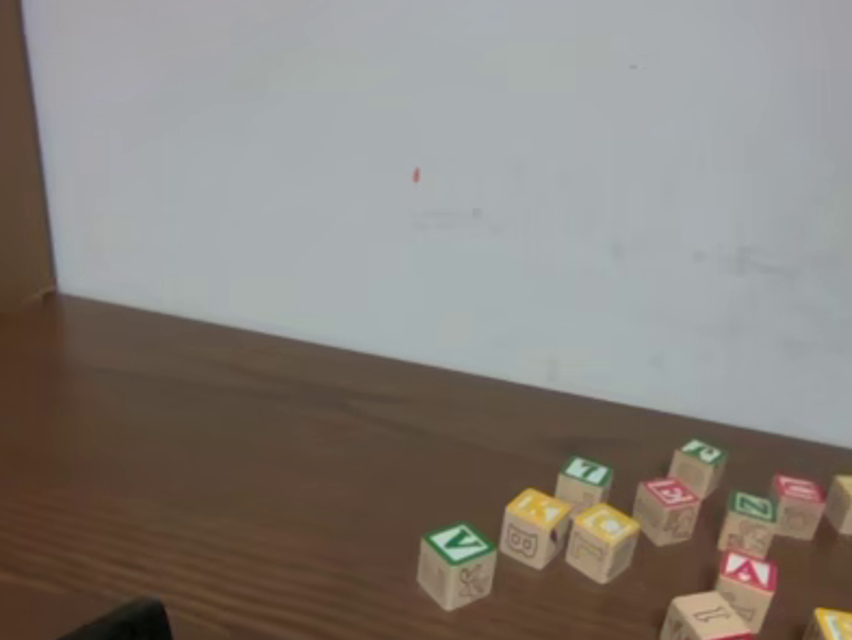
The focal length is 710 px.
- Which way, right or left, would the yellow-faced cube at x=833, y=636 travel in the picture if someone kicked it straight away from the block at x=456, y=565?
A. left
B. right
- B
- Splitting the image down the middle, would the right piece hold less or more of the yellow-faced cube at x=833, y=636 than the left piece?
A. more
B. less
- A
